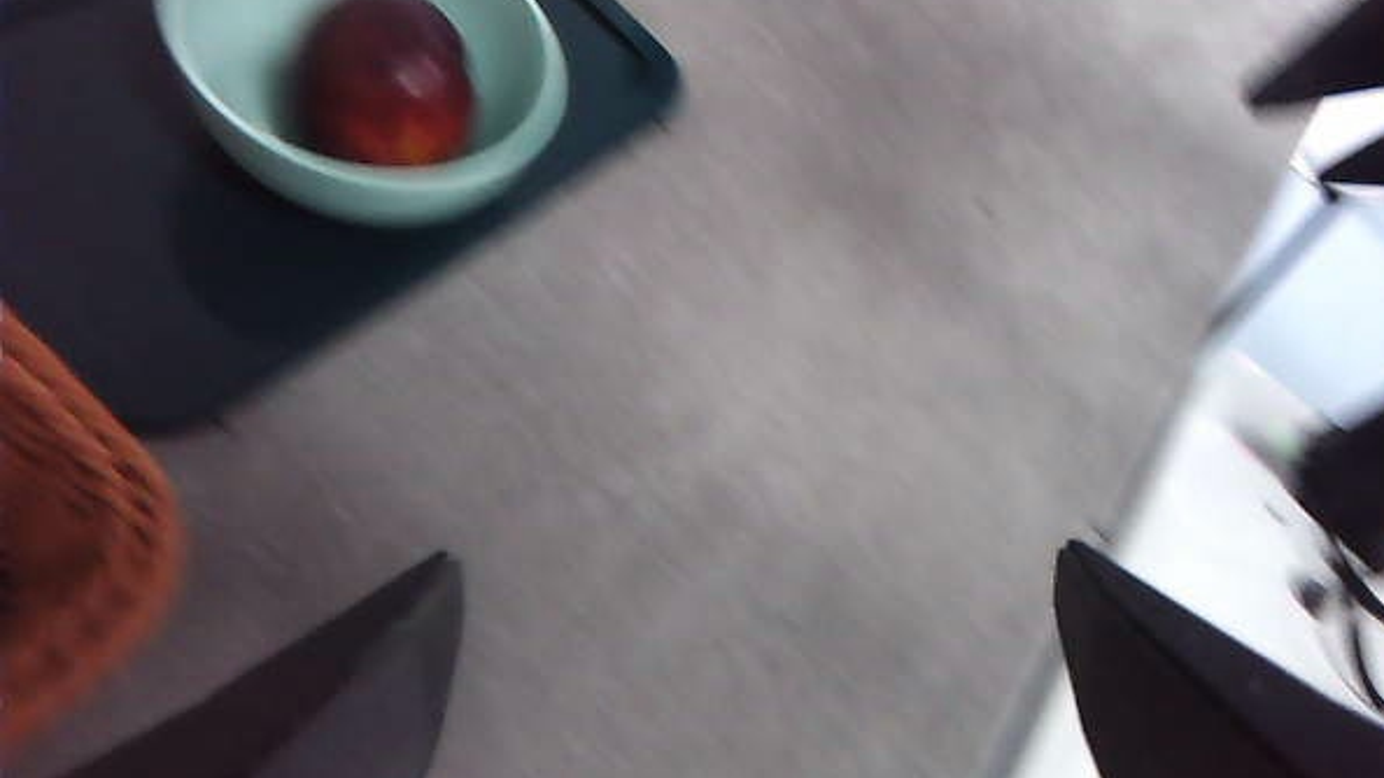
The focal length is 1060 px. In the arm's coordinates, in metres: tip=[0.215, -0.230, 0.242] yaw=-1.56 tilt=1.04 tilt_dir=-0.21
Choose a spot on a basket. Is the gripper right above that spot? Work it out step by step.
Basket: pixel (89, 525)
Spot straight below the gripper: below the picture
Error right in the picture ≈ -0.108 m
Error up in the picture ≈ 0.059 m
Picture right, in the arm's axes = (cos(yaw), sin(yaw)) = (cos(-1.56), sin(-1.56)) = (0.011, -1.000)
Picture up, in the arm's axes = (-sin(yaw), cos(yaw)) = (1.000, 0.011)
Move = error right · picture right + error up · picture up = -0.108 · (0.011, -1.000) + 0.059 · (1.000, 0.011) = (0.058, 0.109) m
New position = tip + move = (0.215, -0.230) + (0.058, 0.109) = (0.273, -0.121) m
Length of the move = √(0.058² + 0.109²) = 0.123 m
Lined up (within 0.02 m)? 0.123 ≥ 0.02, so no
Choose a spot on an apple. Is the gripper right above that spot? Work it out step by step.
Apple: pixel (385, 89)
Spot straight below the gripper: below the picture
Error right in the picture ≈ -0.075 m
Error up in the picture ≈ 0.215 m
Picture right, in the arm's axes = (cos(yaw), sin(yaw)) = (cos(-1.56), sin(-1.56)) = (0.011, -1.000)
Picture up, in the arm's axes = (-sin(yaw), cos(yaw)) = (1.000, 0.011)
Move = error right · picture right + error up · picture up = -0.075 · (0.011, -1.000) + 0.215 · (1.000, 0.011) = (0.214, 0.077) m
New position = tip + move = (0.215, -0.230) + (0.214, 0.077) = (0.429, -0.153) m
Length of the move = √(0.214² + 0.077²) = 0.227 m
Lined up (within 0.02 m)? 0.227 ≥ 0.02, so no
